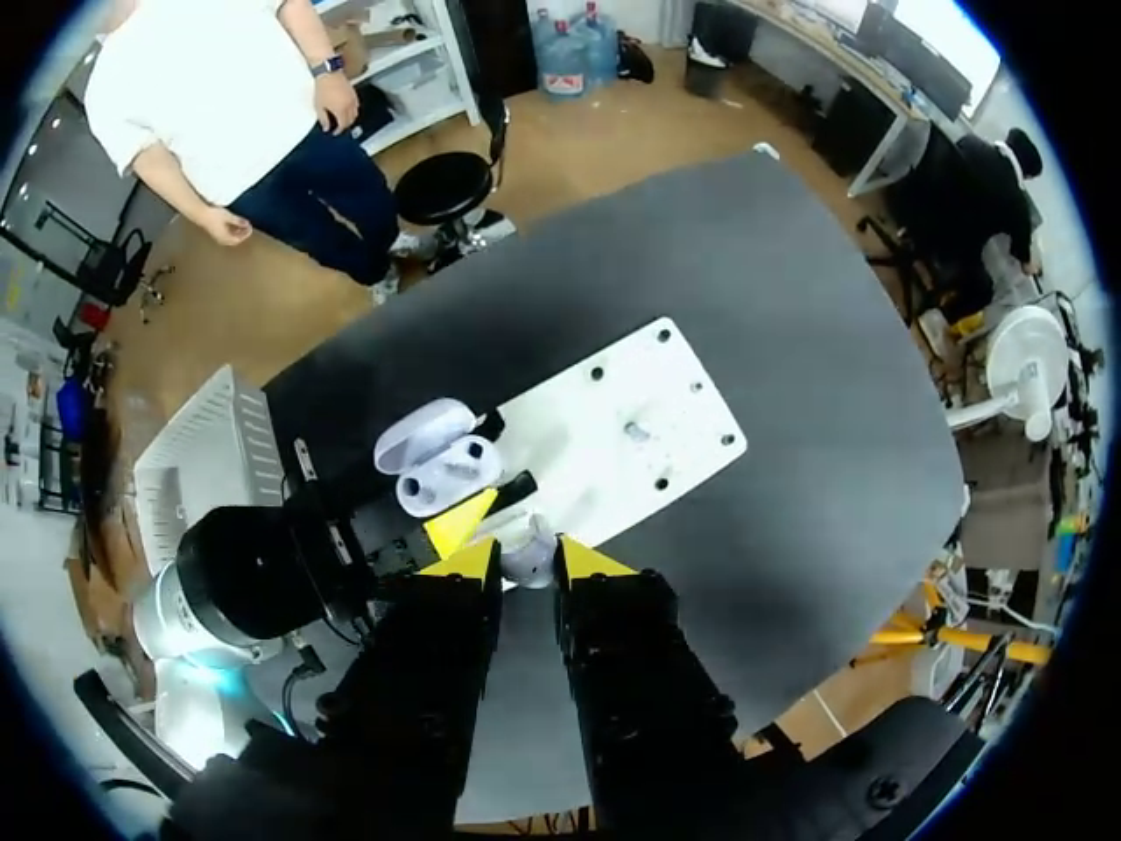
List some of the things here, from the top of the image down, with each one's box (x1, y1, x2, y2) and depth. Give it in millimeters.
black office chair: [394, 95, 513, 272]; 946 mm
white shelf: [361, 95, 466, 156]; 1333 mm
white plate with holes: [478, 317, 748, 548]; 341 mm

